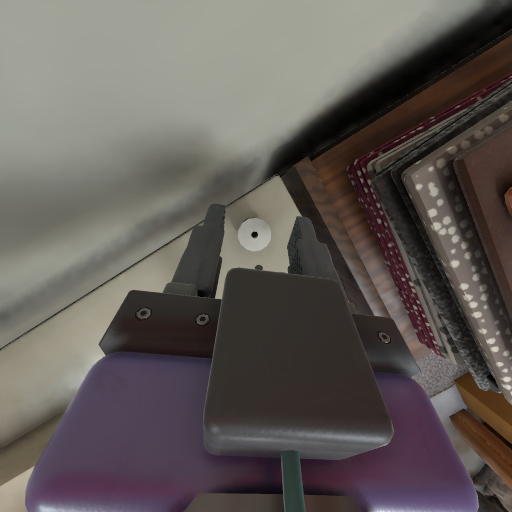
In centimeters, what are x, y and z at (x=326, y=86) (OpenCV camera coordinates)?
(5.0, -12.0, 15.4)

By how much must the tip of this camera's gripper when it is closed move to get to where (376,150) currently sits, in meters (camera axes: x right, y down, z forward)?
(0.115, -0.081, 0.052)

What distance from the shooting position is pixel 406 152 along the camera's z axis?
0.579 ft

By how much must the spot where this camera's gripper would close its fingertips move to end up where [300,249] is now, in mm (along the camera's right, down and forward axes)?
(24, 17, -33)

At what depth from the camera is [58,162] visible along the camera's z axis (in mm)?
68

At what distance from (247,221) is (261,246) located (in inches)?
0.94

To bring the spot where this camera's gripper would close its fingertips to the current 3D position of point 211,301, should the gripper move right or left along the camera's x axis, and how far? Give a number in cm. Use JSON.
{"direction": "left", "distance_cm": 1.7}

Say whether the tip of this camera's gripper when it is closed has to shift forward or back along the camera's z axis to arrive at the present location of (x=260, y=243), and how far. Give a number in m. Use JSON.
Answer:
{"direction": "forward", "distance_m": 0.025}

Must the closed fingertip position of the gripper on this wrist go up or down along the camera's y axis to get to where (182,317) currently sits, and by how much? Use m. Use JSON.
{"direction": "down", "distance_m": 0.040}

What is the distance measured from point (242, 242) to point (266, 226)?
0.024 meters

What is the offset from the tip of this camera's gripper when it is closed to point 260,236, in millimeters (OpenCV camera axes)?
(2, 5, 24)

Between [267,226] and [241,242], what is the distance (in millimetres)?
25

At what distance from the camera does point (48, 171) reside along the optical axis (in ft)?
0.228

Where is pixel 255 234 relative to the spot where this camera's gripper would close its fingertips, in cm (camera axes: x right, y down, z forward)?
(-0.2, 0.2, 3.3)

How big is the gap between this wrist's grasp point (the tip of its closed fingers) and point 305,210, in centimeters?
14.4

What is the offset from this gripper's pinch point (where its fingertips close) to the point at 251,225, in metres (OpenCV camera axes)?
(-0.005, -0.004, 0.021)

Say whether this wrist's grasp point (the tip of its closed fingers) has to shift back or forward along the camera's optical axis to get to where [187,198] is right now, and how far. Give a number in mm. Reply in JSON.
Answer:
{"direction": "forward", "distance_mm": 75}

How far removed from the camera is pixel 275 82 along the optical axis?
0.103 m

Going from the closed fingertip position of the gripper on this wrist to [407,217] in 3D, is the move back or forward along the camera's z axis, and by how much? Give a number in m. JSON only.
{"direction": "forward", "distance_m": 0.019}

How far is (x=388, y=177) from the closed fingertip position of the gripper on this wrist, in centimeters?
11.0
